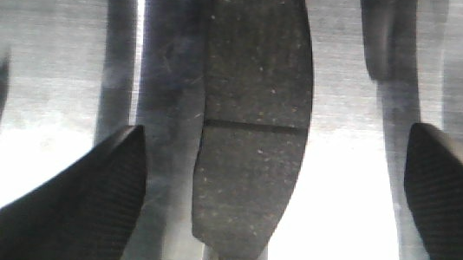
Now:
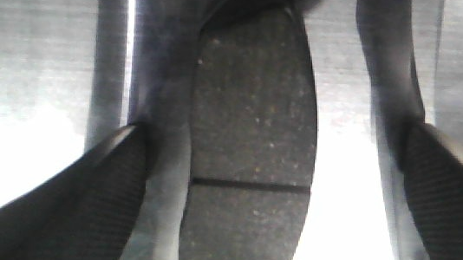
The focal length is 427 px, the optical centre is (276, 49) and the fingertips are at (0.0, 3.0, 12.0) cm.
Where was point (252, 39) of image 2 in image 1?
out of view
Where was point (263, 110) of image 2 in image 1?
[266, 60]
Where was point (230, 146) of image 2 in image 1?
[237, 91]
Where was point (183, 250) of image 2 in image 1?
[196, 185]
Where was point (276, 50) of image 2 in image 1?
[276, 7]
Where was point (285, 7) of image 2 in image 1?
out of view
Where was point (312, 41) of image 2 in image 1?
[309, 3]
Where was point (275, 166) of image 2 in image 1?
[276, 110]
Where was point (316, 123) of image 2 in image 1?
[311, 73]
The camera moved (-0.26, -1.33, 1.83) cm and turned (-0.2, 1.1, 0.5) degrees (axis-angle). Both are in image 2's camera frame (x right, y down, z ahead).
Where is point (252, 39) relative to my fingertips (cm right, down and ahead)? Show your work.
In image 1: out of view, so can't triangulate
Estimated depth ≈ 10.7 cm
Right of the camera = (x - centre x) × depth / focal length = (252 - 276) × 10.7 / 427 = -0.6 cm
Down from the camera = (y - centre y) × depth / focal length = (39 - 49) × 10.7 / 427 = -0.3 cm
Offset = (right, down, depth) - fingertips = (-0.6, -0.3, 10.7) - (0.0, 3.0, 12.0) = (-0.6, -3.3, -1.3) cm
Is that point where the fingertips would close? no
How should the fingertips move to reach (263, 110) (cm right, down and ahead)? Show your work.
In image 1: (266, 60)
Lens distortion: small
With the camera's turn undone = (266, 60) rotated by (0.2, -1.1, -0.5) degrees = (258, 59)
Shift in y = 59 - 110 = -51 px
Pixels from centre = 59 - 49 = 10 px
Depth = (focal length × move down - pixels from centre × move ahead) / shift = (427 × (-1.33) - 10 × 1.83) / (-51) = (-567.91 - 18.3) / (-51) = -586.21 / (-51) = 11.5 cm
Right of the camera = (x - centre x) × depth / focal length = (263 - 276) × 11.5 / 427 = -0.4 cm
Down from the camera = (y - centre y) × depth / focal length = (110 - 49) × 11.5 / 427 = 1.6 cm
Offset = (right, down, depth) - fingertips = (-0.4, 1.6, 11.5) - (0.0, 3.0, 12.0) = (-0.4, -1.4, -0.5) cm
Is that point where the fingertips would close? maybe
